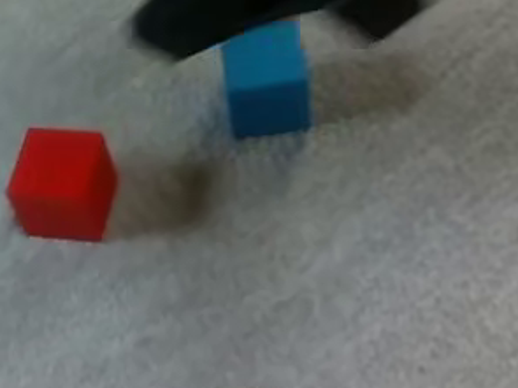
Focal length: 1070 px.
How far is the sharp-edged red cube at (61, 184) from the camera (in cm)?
53.5
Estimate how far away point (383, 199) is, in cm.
50.9
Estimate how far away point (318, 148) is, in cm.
53.4
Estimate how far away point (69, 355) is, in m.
0.489
